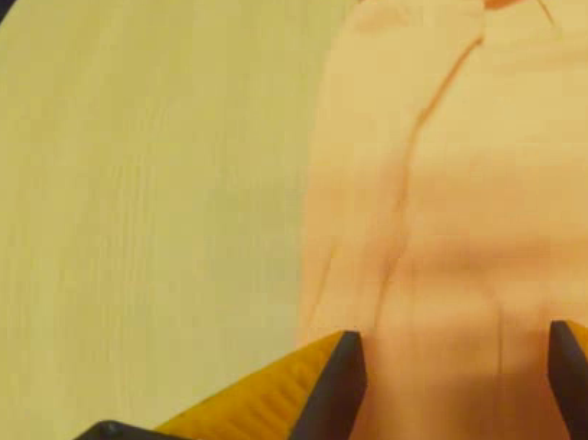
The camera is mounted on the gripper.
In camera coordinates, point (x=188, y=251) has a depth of 21.8 centimetres.
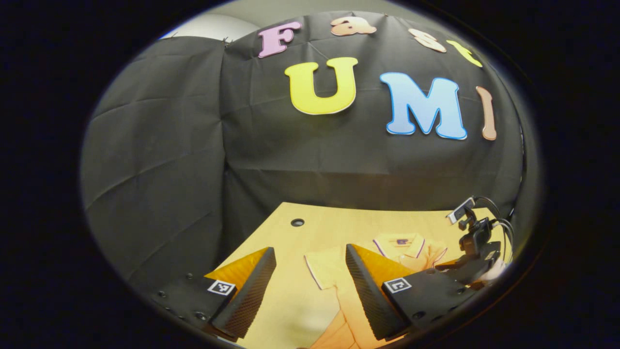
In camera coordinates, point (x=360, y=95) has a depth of 58.0 centimetres.
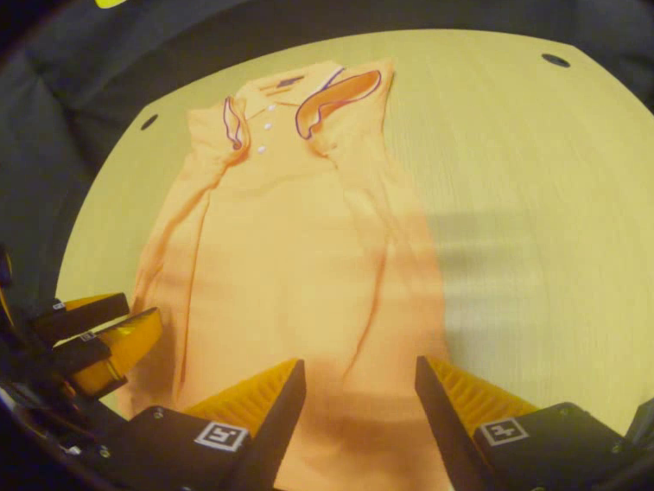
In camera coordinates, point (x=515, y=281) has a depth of 14.9 centimetres.
